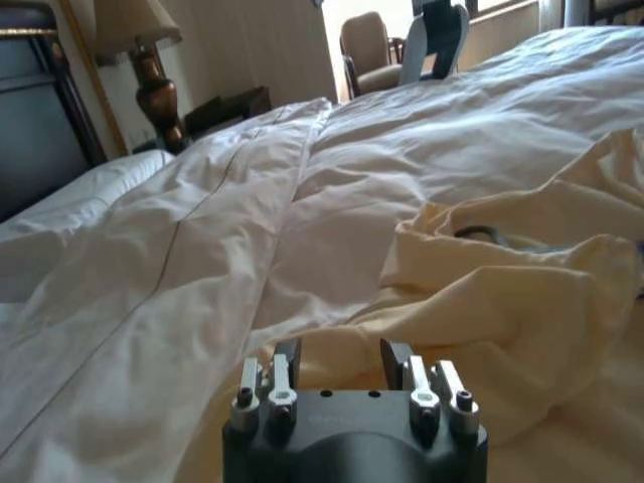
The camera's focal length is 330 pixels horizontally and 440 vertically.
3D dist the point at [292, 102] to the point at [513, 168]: 283.9cm
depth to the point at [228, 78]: 308.4cm
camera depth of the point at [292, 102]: 313.6cm
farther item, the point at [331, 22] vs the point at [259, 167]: the point at [331, 22]
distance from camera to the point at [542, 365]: 25.3cm
